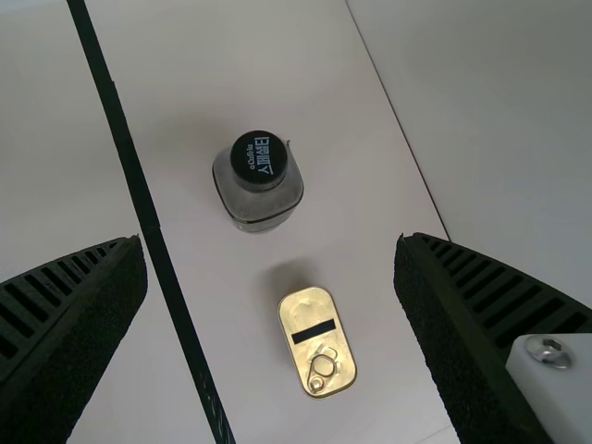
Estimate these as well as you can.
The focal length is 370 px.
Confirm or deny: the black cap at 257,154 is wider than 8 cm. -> Nope
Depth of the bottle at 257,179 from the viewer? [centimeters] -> Roughly 24.1 cm from the viewpoint.
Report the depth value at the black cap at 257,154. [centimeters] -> 24.4 cm, roughly.
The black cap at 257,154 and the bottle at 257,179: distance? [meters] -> Somewhere around 0.017 m.
